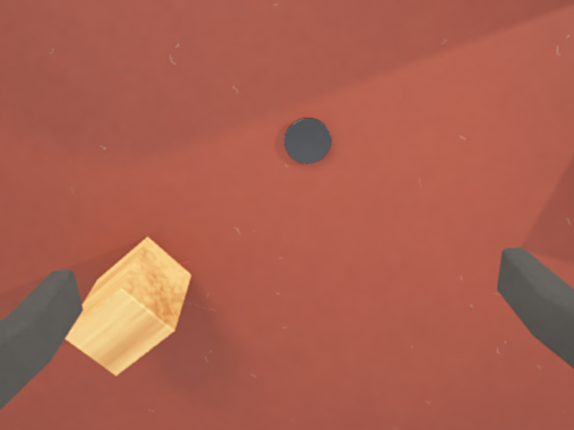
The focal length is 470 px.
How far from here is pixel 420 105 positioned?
186mm

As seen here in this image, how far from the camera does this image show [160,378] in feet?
0.82

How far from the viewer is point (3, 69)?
176 mm

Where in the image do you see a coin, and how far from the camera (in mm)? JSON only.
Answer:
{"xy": [307, 140], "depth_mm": 190}

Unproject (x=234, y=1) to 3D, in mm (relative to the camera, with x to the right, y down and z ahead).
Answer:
(-19, -79, 167)

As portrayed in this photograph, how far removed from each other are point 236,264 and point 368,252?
6.2cm

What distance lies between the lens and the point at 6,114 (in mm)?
185

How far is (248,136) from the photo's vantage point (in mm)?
190

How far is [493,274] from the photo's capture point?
0.22m

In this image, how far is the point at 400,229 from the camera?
0.21 meters

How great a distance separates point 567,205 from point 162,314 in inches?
7.12

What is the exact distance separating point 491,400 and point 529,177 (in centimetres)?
13.1

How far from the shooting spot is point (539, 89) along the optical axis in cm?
18.4

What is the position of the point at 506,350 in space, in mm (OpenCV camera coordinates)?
(113, 69, 245)

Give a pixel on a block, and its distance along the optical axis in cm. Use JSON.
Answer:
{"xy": [131, 308], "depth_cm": 18.0}

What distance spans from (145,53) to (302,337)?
0.500 ft

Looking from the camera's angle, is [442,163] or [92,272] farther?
[92,272]
